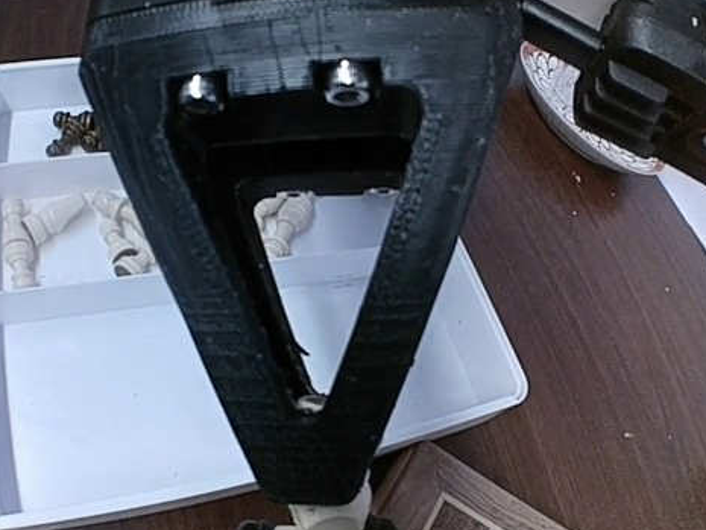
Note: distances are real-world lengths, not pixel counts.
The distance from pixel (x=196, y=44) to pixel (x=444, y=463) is 22.6 centimeters.
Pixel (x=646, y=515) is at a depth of 29.1 centimeters.
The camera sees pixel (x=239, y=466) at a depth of 22.3 centimeters.
